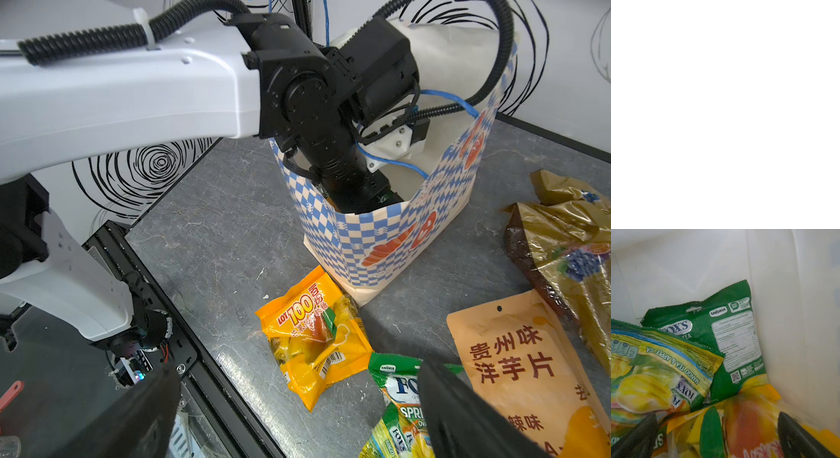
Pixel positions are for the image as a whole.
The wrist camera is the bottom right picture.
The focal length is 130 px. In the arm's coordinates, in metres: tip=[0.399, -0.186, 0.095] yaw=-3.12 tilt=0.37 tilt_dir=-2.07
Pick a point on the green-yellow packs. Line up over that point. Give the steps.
Green-yellow packs: pixel (647, 371)
Going straight down, the gripper lands at: (707, 383)
Offset right in the picture ≈ -0.063 m
Offset up in the picture ≈ 0.020 m
Picture right, in the arm's axes = (cos(yaw), sin(yaw)) = (cos(-3.12), sin(-3.12)) = (-1.000, -0.022)
Picture up, in the arm's axes = (-sin(yaw), cos(yaw)) = (0.022, -1.000)
Move = offset right × picture right + offset up × picture up = -0.063 × (-1.000, -0.022) + 0.020 × (0.022, -1.000) = (0.063, -0.019) m
New position = tip + move = (0.399, -0.186) + (0.063, -0.019) = (0.462, -0.205) m
Length of the move = √(0.063² + (-0.019)²) = 0.066 m
Lined up already (within 0.02 m)? 0.066 ≥ 0.02, so no
